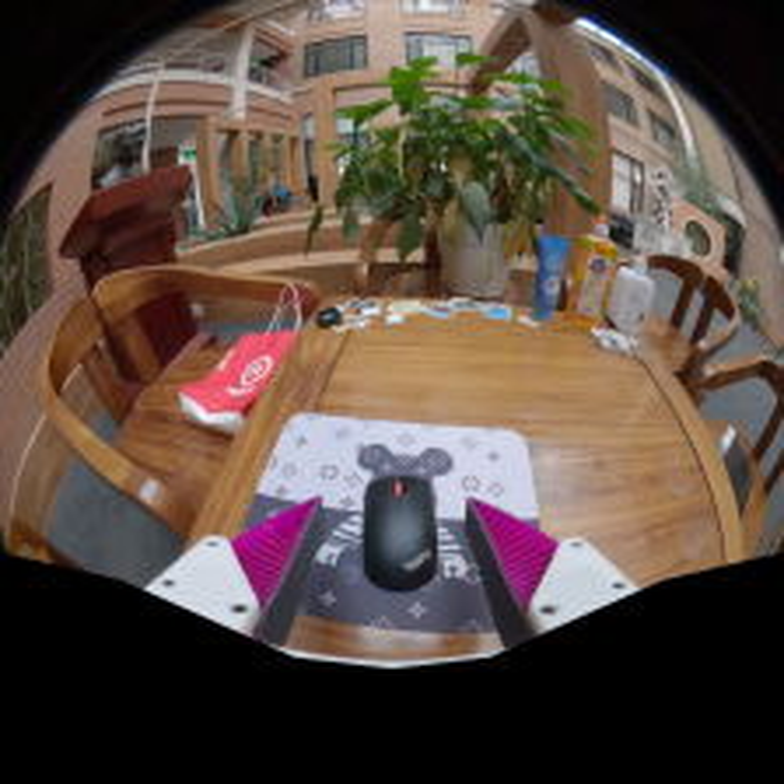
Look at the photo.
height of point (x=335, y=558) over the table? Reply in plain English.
It's 0.0cm up.
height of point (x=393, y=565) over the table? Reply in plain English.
Its height is 2.3cm.
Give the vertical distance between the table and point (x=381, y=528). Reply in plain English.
It's 3.0cm up.
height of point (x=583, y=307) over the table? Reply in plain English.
It's 3.9cm up.
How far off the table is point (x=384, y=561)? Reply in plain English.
Its height is 2.4cm.
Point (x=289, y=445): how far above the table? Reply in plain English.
It's 0.0cm up.
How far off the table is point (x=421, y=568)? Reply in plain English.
Its height is 2.0cm.
